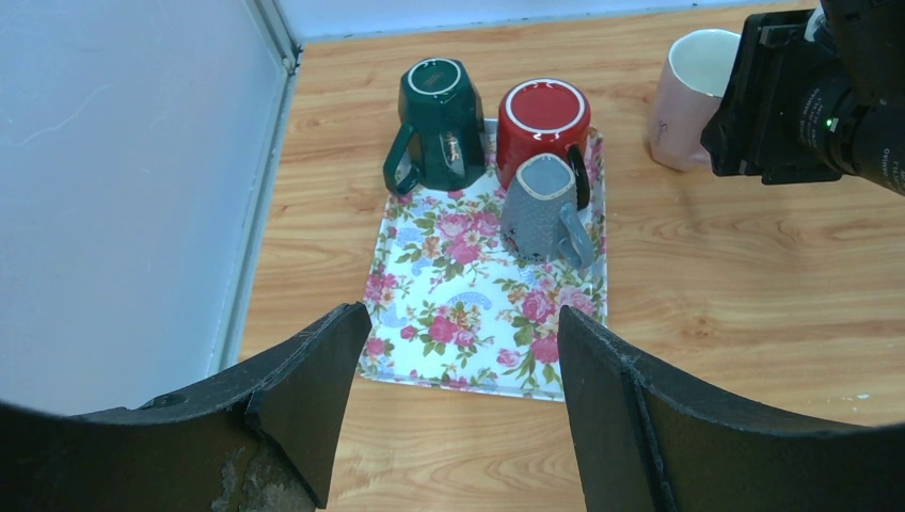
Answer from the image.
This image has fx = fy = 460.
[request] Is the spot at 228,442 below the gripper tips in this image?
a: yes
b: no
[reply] a
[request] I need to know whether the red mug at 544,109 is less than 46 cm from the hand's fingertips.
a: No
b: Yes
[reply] b
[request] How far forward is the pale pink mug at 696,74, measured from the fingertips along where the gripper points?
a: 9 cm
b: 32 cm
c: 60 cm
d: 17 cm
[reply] b
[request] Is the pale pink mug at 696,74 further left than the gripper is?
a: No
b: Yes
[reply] a
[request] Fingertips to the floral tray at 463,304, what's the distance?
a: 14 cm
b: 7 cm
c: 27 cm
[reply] c
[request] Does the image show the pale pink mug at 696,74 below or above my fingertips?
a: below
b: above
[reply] b
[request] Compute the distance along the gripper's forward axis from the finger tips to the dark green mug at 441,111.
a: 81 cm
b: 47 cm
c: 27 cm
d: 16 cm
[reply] c
